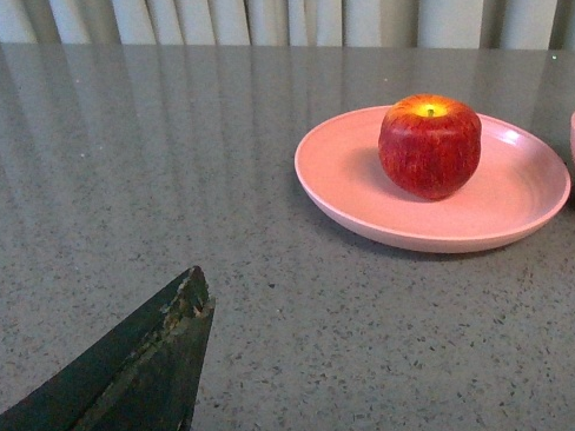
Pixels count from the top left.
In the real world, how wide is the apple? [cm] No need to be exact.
7 cm
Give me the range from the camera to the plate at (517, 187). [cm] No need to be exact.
35 cm
